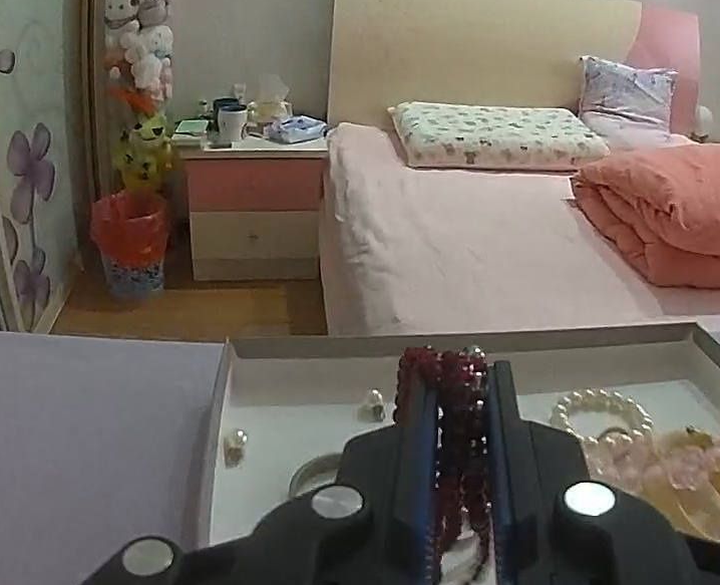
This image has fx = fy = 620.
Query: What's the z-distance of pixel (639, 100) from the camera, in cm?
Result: 205.1
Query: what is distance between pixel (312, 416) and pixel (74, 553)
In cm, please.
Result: 16.2
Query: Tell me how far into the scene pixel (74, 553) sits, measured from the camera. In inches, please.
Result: 10.1
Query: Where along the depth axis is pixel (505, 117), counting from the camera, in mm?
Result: 1984
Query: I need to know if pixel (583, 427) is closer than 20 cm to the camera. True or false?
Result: false
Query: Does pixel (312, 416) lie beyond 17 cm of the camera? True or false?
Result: true
